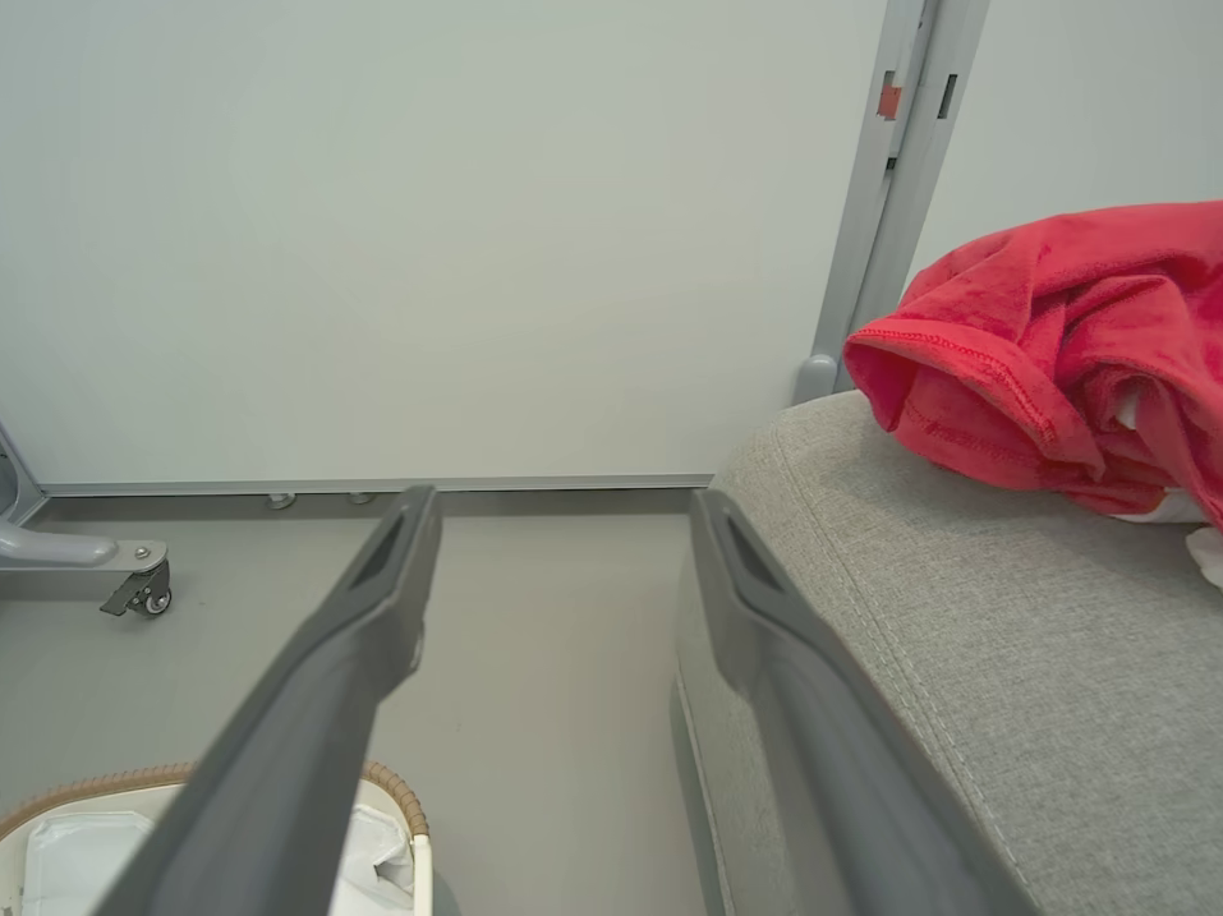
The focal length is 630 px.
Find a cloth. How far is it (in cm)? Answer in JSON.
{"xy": [1164, 300], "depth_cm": 22.4}
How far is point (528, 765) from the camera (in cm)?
56.0
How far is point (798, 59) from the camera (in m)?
0.526
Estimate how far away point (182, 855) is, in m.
0.054
